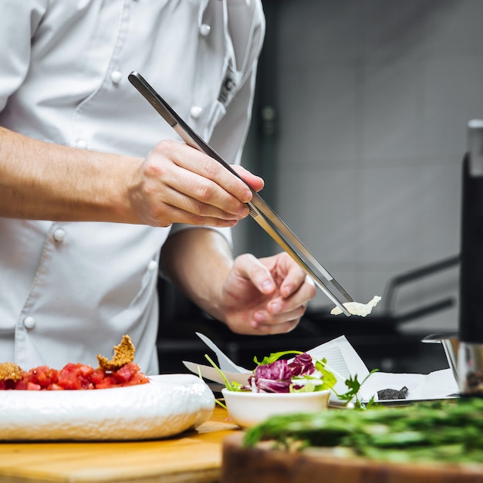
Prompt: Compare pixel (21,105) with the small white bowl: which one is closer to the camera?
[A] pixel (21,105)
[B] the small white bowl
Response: B

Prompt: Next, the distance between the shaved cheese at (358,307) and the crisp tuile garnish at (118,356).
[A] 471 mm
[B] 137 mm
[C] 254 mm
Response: C

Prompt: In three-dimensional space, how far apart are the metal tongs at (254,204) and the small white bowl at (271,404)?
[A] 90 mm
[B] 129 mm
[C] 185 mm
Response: C

